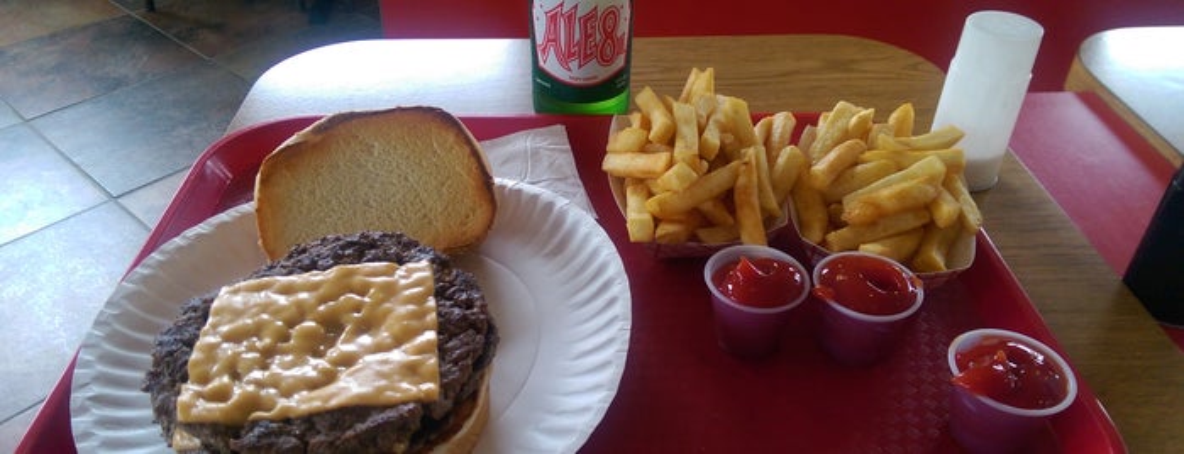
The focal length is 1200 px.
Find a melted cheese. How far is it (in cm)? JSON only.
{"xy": [315, 344], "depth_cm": 49.0}
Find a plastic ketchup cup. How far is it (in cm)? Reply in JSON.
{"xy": [864, 305], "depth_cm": 54.8}
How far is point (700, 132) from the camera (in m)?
0.62
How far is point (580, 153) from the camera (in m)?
0.72
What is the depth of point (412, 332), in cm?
49.2
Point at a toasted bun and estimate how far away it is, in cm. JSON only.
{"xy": [376, 182], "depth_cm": 62.4}
